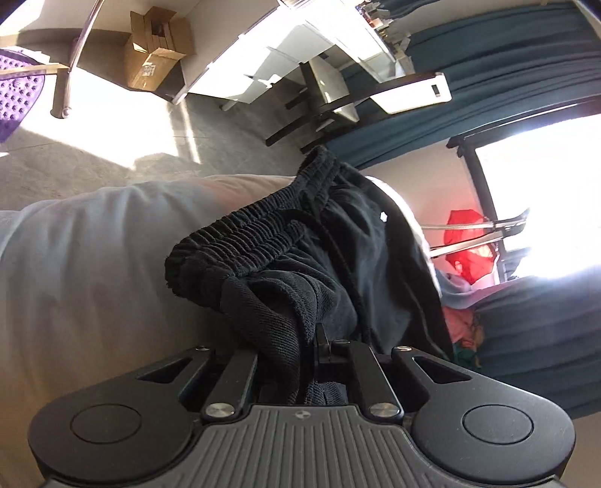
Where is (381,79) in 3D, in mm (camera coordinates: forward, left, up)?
(1219, -405, 965)

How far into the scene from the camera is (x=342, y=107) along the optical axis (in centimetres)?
127.6

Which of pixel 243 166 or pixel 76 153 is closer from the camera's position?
pixel 76 153

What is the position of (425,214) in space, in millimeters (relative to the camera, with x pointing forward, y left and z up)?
(1764, -818, 320)

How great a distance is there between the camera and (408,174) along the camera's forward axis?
5.720ft

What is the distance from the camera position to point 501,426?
46 millimetres

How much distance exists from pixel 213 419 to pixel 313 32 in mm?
1130

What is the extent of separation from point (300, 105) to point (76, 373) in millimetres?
1948

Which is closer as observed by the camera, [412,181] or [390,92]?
[390,92]

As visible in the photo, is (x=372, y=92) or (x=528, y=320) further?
(x=528, y=320)

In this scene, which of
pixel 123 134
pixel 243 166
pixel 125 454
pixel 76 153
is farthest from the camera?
pixel 243 166

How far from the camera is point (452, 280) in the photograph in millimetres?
1516

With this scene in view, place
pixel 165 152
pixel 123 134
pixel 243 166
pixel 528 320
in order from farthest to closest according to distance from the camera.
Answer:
pixel 528 320 → pixel 243 166 → pixel 165 152 → pixel 123 134

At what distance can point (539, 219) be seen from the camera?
1.447m

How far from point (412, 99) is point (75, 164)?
142.0cm

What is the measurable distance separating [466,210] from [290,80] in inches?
57.08

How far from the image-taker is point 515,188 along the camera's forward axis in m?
1.499

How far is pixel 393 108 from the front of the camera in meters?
1.239

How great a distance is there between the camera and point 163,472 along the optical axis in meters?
0.038

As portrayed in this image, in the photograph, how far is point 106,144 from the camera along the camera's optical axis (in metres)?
0.724

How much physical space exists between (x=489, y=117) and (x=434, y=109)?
14.51 inches

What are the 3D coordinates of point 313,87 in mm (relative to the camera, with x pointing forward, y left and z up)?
(1187, -45, 853)

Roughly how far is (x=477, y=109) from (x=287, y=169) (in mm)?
1269
